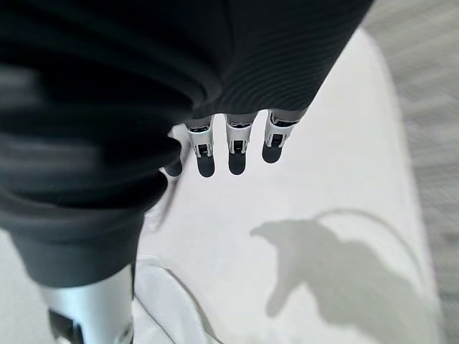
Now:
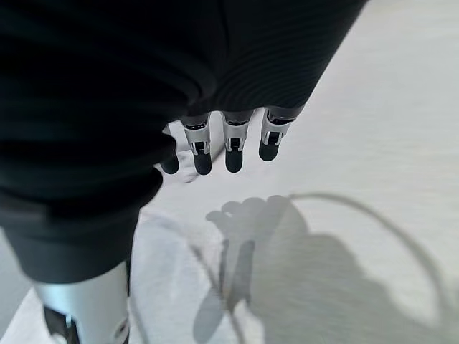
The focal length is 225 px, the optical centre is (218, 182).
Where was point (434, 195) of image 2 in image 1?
[273, 182]
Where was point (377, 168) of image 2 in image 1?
[251, 175]
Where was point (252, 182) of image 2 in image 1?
[198, 201]
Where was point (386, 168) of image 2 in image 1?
[255, 174]
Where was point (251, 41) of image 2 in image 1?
on the gripper
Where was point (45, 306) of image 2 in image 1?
on the gripper
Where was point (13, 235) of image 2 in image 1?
on the gripper
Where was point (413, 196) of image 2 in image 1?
[265, 185]
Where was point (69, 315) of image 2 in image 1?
on the gripper
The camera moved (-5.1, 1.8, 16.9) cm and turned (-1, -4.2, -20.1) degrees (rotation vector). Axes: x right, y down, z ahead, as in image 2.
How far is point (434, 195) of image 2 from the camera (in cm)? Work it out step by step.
In image 1: (273, 182)
Lens distortion: small
Corrected for the turn = (273, 182) rotated by (1, 4.2, 20.1) degrees = (288, 200)
Shift in x = 288 - 434 = -146 px
Pixels from centre = 288 - 218 = 70 px
Depth = (focal length * move right - pixels from centre * move ahead) / shift = (225 * (-5.1) - 70 * 16.9) / (-146) = (-1147.5 - 1183) / (-146) = -2330.5 / (-146) = 16.0 cm
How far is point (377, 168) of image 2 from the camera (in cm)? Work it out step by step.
In image 1: (251, 175)
Lens distortion: small
Corrected for the turn = (251, 175) rotated by (1, 4.2, 20.1) degrees = (269, 186)
Shift in x = 269 - 377 = -108 px
Pixels from centre = 269 - 218 = 51 px
Depth = (focal length * move right - pixels from centre * move ahead) / shift = (225 * (-5.1) - 51 * 16.9) / (-108) = (-1147.5 - 861.9) / (-108) = -2009.4 / (-108) = 18.6 cm
